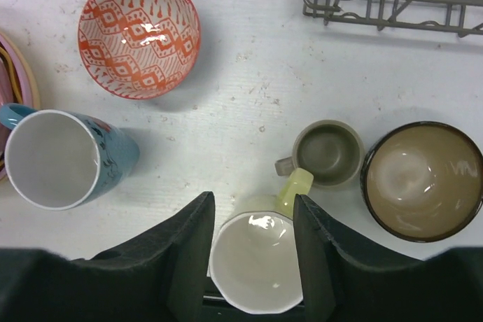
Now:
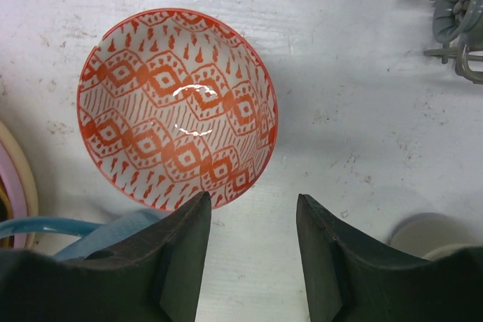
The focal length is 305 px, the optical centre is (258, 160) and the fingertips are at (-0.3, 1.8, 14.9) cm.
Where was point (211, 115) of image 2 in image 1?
[166, 54]
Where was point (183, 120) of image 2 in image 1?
[148, 57]
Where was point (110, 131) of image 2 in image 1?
[97, 53]
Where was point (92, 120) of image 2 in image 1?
[86, 40]
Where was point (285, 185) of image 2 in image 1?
[219, 107]
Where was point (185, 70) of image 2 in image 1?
[150, 23]
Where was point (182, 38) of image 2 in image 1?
out of view
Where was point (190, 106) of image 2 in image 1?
[153, 48]
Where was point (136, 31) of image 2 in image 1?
out of view
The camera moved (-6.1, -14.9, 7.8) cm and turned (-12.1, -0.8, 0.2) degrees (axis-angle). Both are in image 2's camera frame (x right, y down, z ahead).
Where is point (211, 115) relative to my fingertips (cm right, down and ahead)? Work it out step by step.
In image 1: (166, 54)
Lens distortion: small
Corrected for the turn = (166, 54) rotated by (12.1, 0.8, -0.2) degrees = (161, -24)
Disparity in y = -24 - 115 = -139 px
Pixels from centre = -24 - 160 = -184 px
Depth = (focal length * move down - pixels from centre * move ahead) / disparity = (305 * (-14.9) - (-184) * 7.8) / (-139) = (-4544.5 - (-1435.2)) / (-139) = -3109.3 / (-139) = 22.4 cm
Right of the camera = (x - centre x) * depth / focal length = (211 - 258) * 22.4 / 305 = -3.5 cm
Down from the camera = (y - centre y) * depth / focal length = (115 - 160) * 22.4 / 305 = -3.3 cm
Offset = (right, down, depth) - fingertips = (-3.5, -3.3, 22.4) - (-0.3, 1.8, 14.9) = (-3.2, -5.1, 7.5) cm
Between the fingers? no
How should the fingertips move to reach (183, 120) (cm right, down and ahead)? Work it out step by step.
In image 1: (148, 57)
Lens distortion: small
Corrected for the turn = (148, 57) rotated by (12.1, 0.8, -0.2) degrees = (141, -20)
Disparity in y = -20 - 120 = -140 px
Pixels from centre = -20 - 160 = -180 px
Depth = (focal length * move down - pixels from centre * move ahead) / disparity = (305 * (-14.9) - (-180) * 7.8) / (-140) = (-4544.5 - (-1404)) / (-140) = -3140.5 / (-140) = 22.4 cm
Right of the camera = (x - centre x) * depth / focal length = (183 - 258) * 22.4 / 305 = -5.5 cm
Down from the camera = (y - centre y) * depth / focal length = (120 - 160) * 22.4 / 305 = -2.9 cm
Offset = (right, down, depth) - fingertips = (-5.5, -2.9, 22.4) - (-0.3, 1.8, 14.9) = (-5.2, -4.7, 7.5) cm
Between the fingers? no
